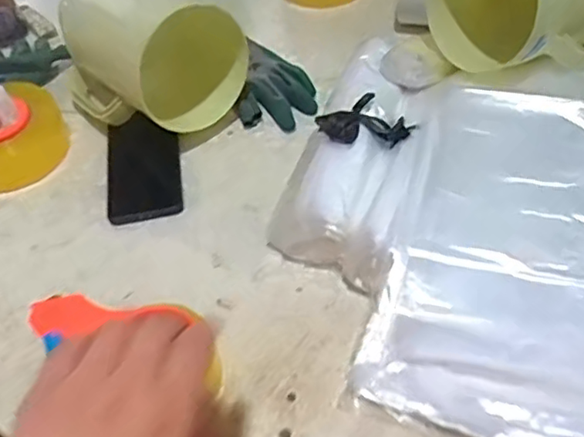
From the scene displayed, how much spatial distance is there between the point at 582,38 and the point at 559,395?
1.596 feet

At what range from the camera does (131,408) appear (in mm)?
298

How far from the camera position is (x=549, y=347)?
46.3cm

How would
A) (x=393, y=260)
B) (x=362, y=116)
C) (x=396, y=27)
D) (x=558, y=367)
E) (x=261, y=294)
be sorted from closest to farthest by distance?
(x=558, y=367)
(x=393, y=260)
(x=261, y=294)
(x=362, y=116)
(x=396, y=27)

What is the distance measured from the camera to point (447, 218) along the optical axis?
528 millimetres

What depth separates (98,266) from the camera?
61.2cm

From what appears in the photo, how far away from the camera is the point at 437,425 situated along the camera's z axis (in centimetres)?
46.9

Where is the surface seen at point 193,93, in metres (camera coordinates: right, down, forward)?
(-0.111, -0.141, 0.702)

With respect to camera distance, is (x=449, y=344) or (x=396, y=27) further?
(x=396, y=27)

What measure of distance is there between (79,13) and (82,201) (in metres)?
0.222

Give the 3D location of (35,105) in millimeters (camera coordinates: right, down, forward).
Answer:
(-296, -131, 727)

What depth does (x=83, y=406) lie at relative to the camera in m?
0.293

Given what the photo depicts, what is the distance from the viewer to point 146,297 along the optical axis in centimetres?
59.2

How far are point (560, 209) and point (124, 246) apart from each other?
16.69 inches

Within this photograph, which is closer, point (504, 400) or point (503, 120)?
point (504, 400)

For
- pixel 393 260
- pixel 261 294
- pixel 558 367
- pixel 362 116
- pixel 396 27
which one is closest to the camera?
pixel 558 367

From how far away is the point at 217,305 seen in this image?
580 millimetres

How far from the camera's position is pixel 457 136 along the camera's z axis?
0.604 m

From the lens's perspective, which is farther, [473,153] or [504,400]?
[473,153]

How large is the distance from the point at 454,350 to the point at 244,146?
0.358 m

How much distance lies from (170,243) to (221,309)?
9.6 cm

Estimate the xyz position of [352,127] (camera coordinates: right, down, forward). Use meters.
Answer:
(0.063, -0.094, 0.632)

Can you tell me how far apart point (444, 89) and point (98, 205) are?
39.7 cm
